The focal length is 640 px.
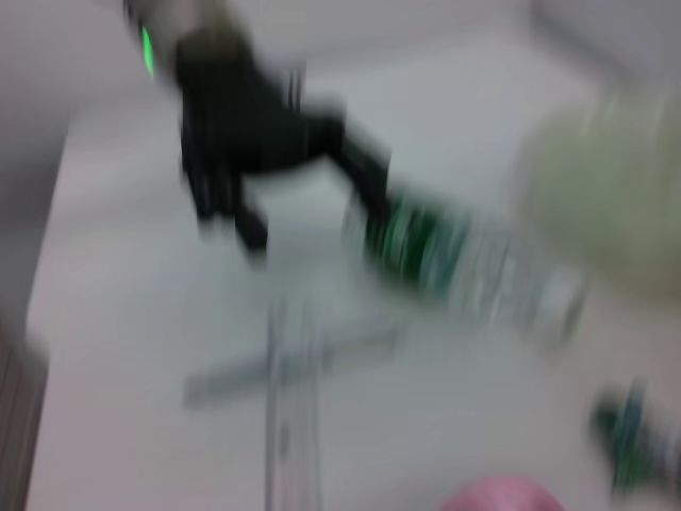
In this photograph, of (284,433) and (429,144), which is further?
(429,144)

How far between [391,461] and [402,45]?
1.931 feet

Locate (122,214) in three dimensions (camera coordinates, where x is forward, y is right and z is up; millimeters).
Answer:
(561, -195, 37)

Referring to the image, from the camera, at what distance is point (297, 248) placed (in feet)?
1.626

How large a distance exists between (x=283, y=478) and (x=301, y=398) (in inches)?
2.05

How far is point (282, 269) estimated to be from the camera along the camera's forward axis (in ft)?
1.565

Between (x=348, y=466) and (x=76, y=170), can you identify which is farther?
(x=76, y=170)

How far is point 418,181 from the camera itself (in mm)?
553

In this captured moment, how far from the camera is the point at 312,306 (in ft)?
1.440

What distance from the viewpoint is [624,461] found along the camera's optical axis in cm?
32.4

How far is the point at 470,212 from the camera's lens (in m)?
0.506

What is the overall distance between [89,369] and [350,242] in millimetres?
203

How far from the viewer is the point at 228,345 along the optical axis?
1.377ft

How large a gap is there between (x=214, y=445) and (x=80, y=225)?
281 millimetres

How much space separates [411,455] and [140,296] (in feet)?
0.776

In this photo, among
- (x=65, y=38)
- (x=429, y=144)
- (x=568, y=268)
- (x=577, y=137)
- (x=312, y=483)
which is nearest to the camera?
(x=312, y=483)

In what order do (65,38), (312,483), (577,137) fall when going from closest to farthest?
1. (312,483)
2. (577,137)
3. (65,38)

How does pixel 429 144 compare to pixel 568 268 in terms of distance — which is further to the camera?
pixel 429 144

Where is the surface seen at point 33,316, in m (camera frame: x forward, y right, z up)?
(0.463, -0.224, -0.042)

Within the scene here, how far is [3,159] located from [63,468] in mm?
611

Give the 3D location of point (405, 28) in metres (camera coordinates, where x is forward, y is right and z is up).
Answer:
(0.843, 0.075, 0.298)

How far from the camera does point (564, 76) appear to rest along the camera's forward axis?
68.0cm

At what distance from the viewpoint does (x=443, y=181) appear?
1.799 ft
